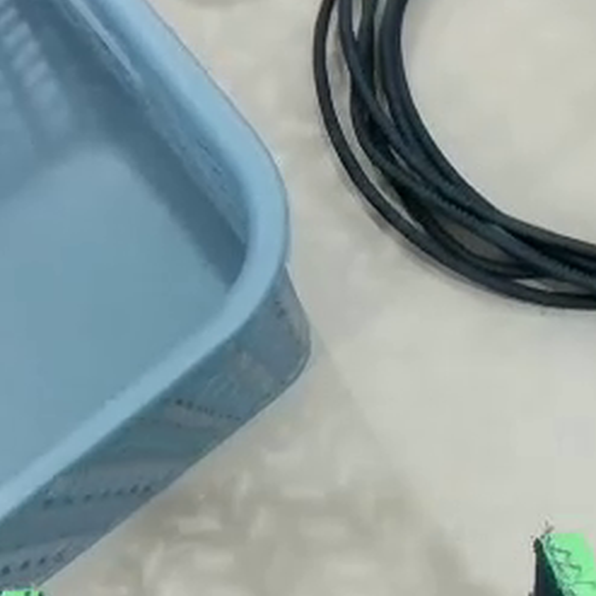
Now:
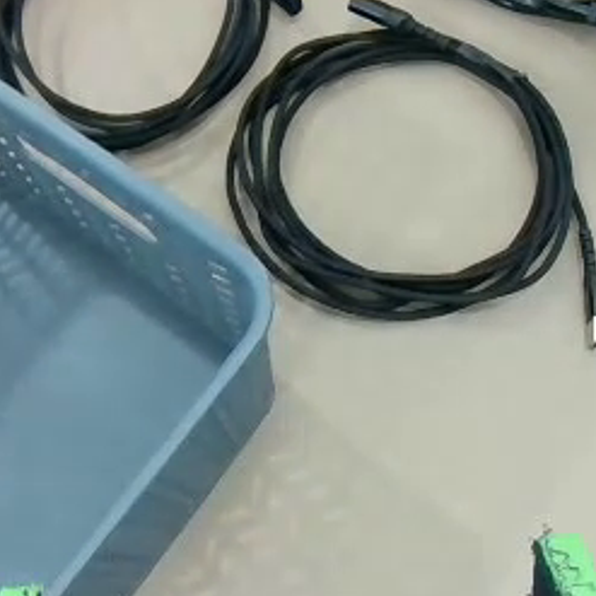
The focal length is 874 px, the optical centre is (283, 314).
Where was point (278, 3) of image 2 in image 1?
out of view
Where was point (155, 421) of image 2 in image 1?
[125, 351]
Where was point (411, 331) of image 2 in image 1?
[538, 321]
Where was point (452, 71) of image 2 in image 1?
out of view
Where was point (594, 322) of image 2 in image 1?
out of view
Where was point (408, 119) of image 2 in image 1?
out of view
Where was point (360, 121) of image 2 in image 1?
out of view
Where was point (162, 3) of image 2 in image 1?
out of view
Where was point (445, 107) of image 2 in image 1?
out of view
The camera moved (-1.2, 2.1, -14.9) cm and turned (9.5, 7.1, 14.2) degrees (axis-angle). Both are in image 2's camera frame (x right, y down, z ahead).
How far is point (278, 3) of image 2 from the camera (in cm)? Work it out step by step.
In image 1: out of view, so can't triangulate
Estimated depth: about 45.9 cm
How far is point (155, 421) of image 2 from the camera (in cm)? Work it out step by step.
In image 1: (125, 351)
Lens distortion: small
Corrected for the turn = (125, 351) rotated by (-9.5, -7.1, -14.2) degrees = (39, 555)
Disparity in y = 555 - 421 = 134 px
Pixels from centre = 555 - 314 = 241 px
Depth = (focal length * move down - pixels from centre * move ahead) / disparity = (874 * 2.1 - 241 * (-14.9)) / 134 = (1835.4 - (-3590.9)) / 134 = 5426.3 / 134 = 40.5 cm
